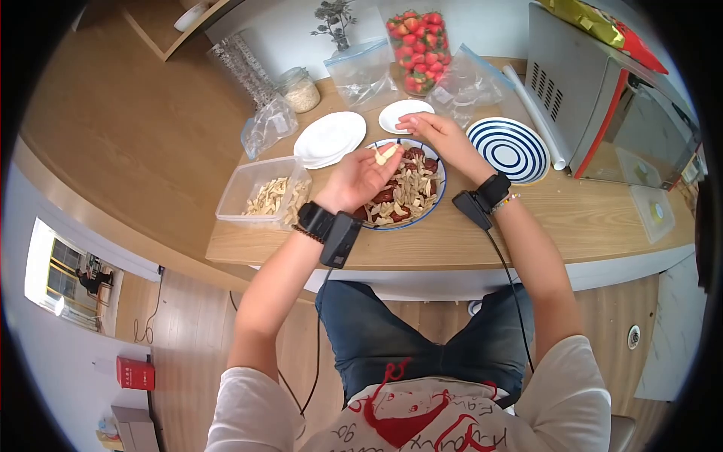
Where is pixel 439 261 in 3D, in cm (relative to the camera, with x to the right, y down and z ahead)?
(12.8, 4.6, 36.2)

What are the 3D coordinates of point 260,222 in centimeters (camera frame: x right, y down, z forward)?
(-23.2, -2.6, 50.3)

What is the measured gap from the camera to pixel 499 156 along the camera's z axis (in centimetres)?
37.3

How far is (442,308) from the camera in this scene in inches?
42.24

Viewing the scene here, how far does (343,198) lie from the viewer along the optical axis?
0.965 feet

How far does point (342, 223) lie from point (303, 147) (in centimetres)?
35.6

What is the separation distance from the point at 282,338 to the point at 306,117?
119.8 centimetres

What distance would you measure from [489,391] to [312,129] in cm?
69.3

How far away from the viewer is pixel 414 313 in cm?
111.5

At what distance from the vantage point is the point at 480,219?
12.31 inches

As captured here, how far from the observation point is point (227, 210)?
0.556 m

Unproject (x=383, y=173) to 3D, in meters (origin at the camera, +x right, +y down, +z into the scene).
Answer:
(0.035, -0.091, 0.340)

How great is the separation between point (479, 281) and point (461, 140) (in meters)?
0.674

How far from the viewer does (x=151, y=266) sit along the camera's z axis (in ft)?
6.351

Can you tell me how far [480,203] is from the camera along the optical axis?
1.006 feet

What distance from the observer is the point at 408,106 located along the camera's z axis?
49.2 cm

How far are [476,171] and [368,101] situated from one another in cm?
39.0
